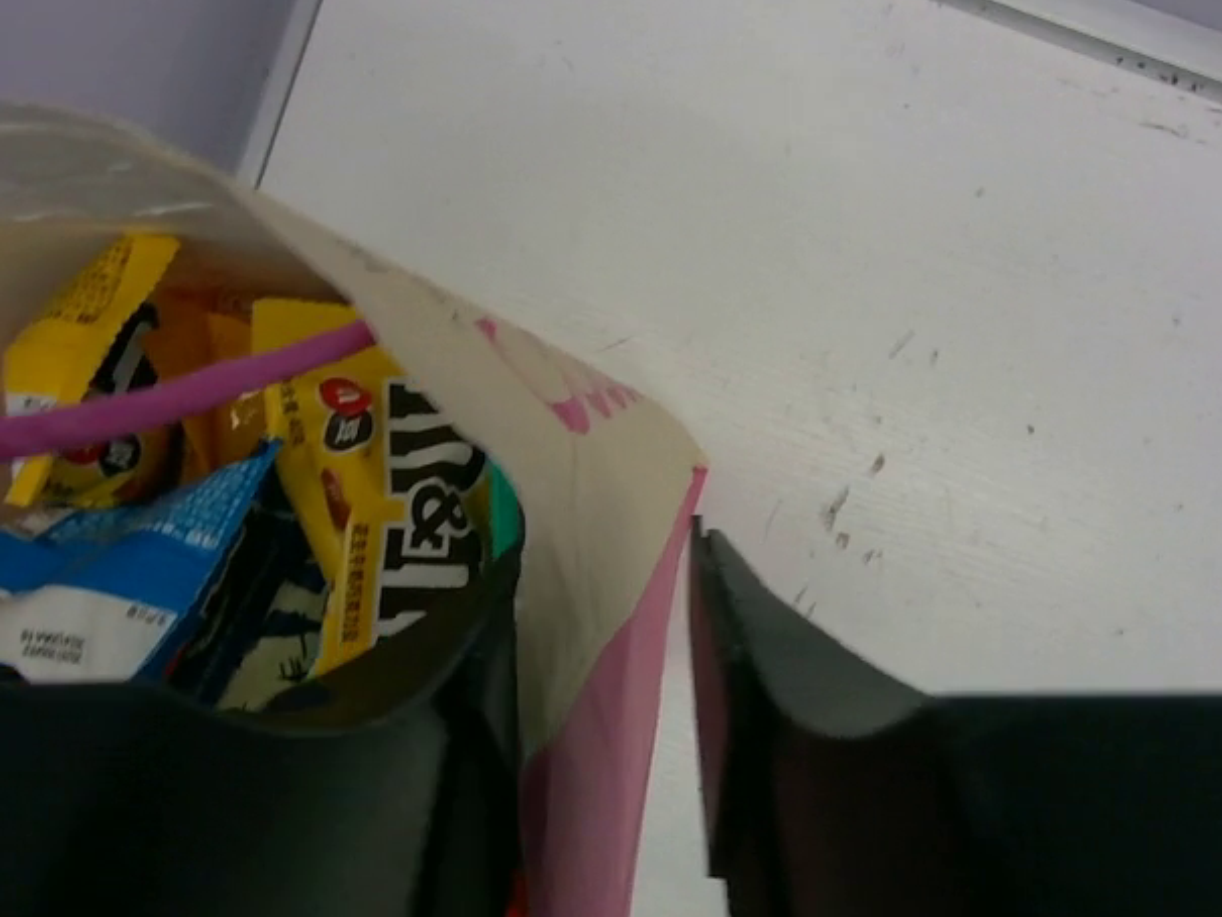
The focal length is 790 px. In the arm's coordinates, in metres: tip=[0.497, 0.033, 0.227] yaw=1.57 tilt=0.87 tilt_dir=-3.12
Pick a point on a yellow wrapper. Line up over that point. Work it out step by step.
Yellow wrapper: pixel (384, 499)
Where the gripper would land: (641, 522)
Offset right in the image: about -0.052 m
Offset up in the image: about 0.015 m
Image right, in the arm's axes = (cos(yaw), sin(yaw)) = (cos(1.57), sin(1.57)) = (0.001, 1.000)
Image up, in the arm's axes = (-sin(yaw), cos(yaw)) = (-1.000, 0.001)
Move = offset right * image right + offset up * image up = -0.052 * (0.001, 1.000) + 0.015 * (-1.000, 0.001) = (-0.015, -0.052) m
Goal = tip + move = (0.497, 0.033) + (-0.015, -0.052) = (0.482, -0.019) m
Distance to move = sqrt((-0.015)^2 + (-0.052)^2) = 0.054 m
Lined up before moving (within 0.02 m)? 0.054 >= 0.02, so no
